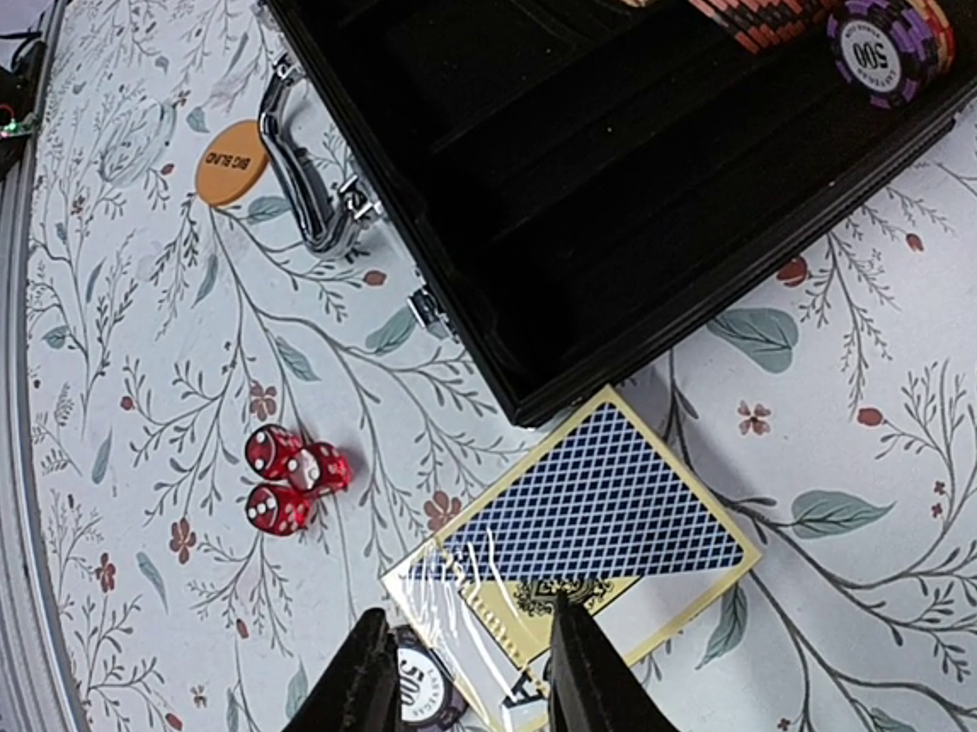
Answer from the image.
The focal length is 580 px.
How much lateral travel brings the tool tip in line with the case near [548, 217]? Reply in plain English.

It's 2.5cm right.

Calculate the gripper-frame translation, excluding approach, that aligns the gripper with the purple poker chip near [434, 703]. Reply in plain English.

Just 1.1cm left and 8.7cm down.

Q: in the gripper's own frame, how should the end effector translate to align with the orange disc? Reply in plain English.

Roughly 11.5cm left and 5.2cm up.

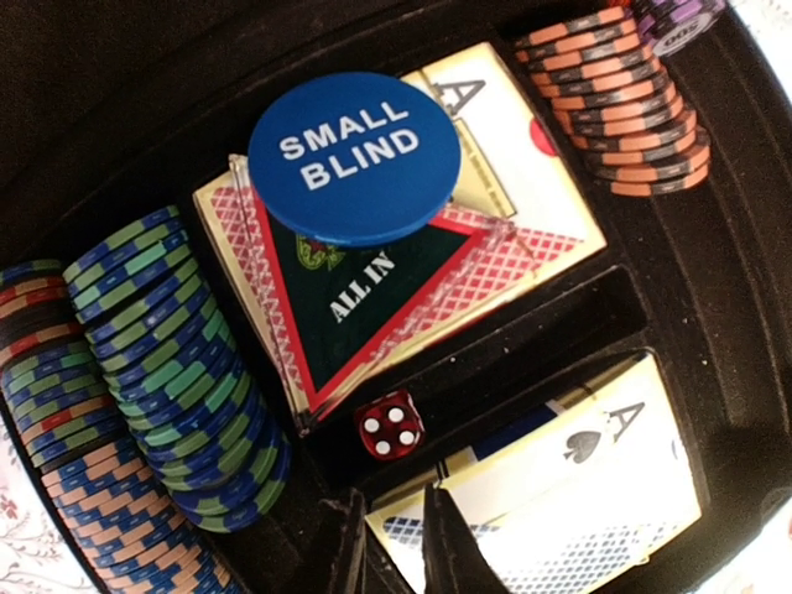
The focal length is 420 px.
How much lateral travel brings the tool tip in line with the blue SMALL BLIND disc? Reply in plain English.

It's 0.9cm left.

Calculate the gripper-frame translation, excluding approach, that aligns the gripper with the red die. Reply in plain English.

Just 0.1cm left and 1.1cm up.

